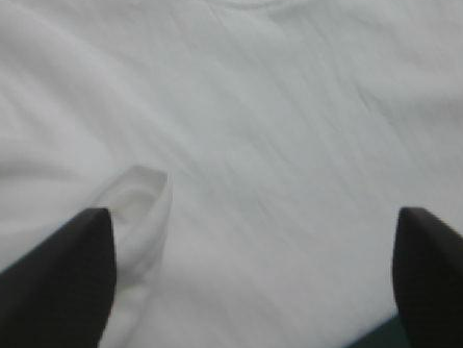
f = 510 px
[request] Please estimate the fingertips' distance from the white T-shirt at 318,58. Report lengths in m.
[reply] The white T-shirt at 318,58 is 0.15 m away.
